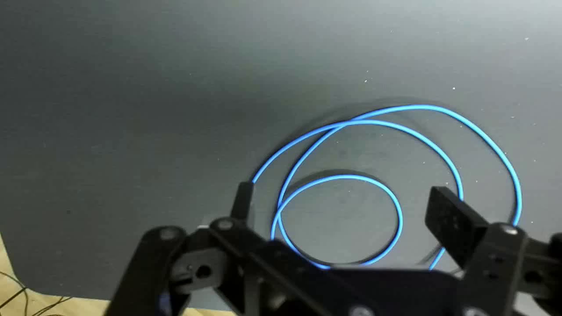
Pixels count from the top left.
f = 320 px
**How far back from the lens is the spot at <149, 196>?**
Approximately 52.7 centimetres.

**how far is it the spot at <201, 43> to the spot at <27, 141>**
Approximately 31.0 centimetres.

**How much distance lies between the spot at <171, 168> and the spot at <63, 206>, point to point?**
Approximately 20.6 centimetres.

